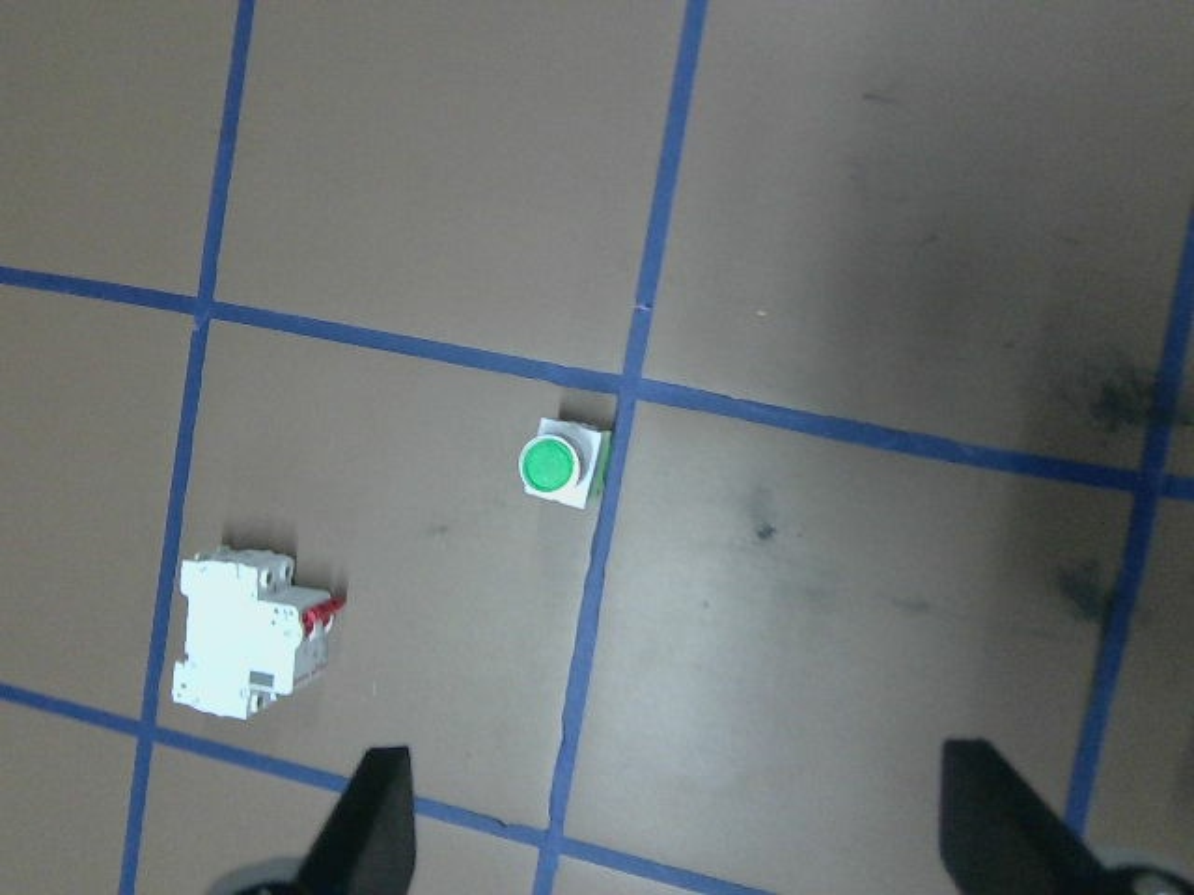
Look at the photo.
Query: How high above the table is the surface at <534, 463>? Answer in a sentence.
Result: Its height is 61 millimeters.
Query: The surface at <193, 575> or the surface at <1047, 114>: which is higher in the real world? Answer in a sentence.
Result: The surface at <193, 575> is higher.
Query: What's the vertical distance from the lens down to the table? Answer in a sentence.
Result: It's 423 millimeters up.
